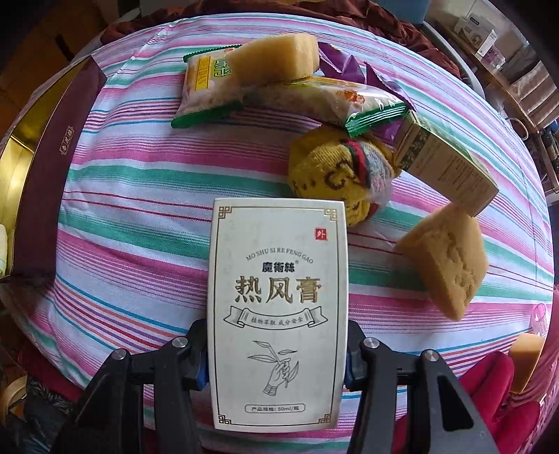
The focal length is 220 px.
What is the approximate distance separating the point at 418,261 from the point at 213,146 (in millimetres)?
175

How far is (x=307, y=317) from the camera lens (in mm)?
76

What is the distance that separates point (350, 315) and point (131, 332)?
0.155 meters

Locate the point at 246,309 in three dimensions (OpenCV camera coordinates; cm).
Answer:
(-1.1, 2.4, 7.7)

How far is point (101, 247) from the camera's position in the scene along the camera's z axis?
0.432 feet

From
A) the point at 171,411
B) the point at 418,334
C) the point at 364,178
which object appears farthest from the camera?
the point at 418,334

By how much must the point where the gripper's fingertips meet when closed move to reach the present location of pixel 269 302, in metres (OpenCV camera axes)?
(-0.003, -0.015, -0.052)

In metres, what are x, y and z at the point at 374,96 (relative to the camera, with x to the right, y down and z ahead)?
(0.061, -0.091, 0.099)

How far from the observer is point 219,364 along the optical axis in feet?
0.234

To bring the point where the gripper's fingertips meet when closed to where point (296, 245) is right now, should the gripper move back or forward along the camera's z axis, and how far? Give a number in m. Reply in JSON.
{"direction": "back", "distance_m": 0.048}

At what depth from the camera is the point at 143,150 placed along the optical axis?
15.0 cm

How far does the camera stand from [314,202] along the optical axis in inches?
3.33

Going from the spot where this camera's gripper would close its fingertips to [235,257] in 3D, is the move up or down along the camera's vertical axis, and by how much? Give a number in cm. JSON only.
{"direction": "up", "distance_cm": 3.1}

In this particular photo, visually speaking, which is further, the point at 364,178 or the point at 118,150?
the point at 118,150

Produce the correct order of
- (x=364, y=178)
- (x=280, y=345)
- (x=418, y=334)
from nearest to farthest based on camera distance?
1. (x=280, y=345)
2. (x=364, y=178)
3. (x=418, y=334)

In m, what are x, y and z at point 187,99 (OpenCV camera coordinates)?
(-0.076, -0.126, 0.144)

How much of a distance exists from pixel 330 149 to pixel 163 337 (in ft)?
0.520

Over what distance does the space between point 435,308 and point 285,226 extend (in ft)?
0.486

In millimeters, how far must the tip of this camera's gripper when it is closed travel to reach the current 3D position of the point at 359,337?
60

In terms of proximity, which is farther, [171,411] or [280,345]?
[280,345]

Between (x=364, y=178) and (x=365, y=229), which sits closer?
(x=364, y=178)

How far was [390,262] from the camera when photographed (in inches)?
5.46

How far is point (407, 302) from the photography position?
0.134 meters

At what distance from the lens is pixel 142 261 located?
5.20 inches

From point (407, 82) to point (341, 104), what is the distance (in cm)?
20.6

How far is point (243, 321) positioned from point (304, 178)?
83 mm

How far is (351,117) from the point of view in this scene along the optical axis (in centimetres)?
10.4
